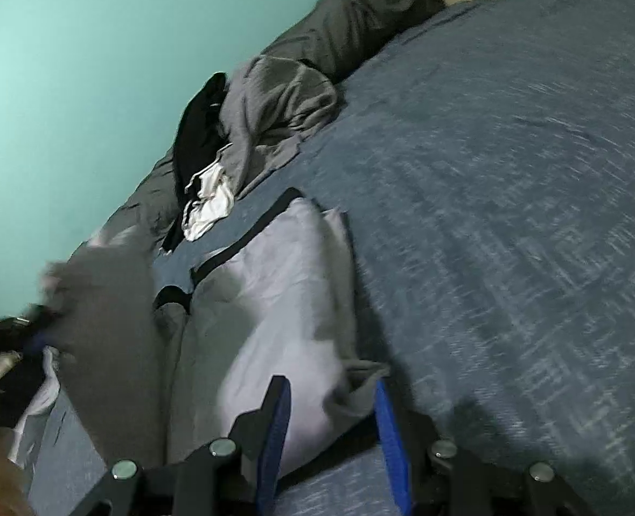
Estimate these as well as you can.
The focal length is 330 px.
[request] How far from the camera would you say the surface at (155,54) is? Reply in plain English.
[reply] The surface at (155,54) lies at roughly 0.901 metres from the camera.
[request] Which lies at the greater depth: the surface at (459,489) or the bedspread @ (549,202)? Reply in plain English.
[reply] Between the bedspread @ (549,202) and the surface at (459,489), the one that lies farther from the camera is the bedspread @ (549,202).
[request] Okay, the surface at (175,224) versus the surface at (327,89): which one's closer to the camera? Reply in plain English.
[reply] For the surface at (175,224) versus the surface at (327,89), closer to the camera is the surface at (327,89).
